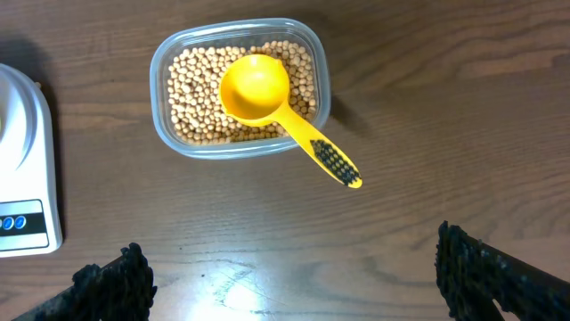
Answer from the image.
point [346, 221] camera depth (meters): 0.32
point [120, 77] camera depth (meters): 0.34
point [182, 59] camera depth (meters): 0.27
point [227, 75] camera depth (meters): 0.26
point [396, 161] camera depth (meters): 0.32
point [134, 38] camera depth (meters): 0.34
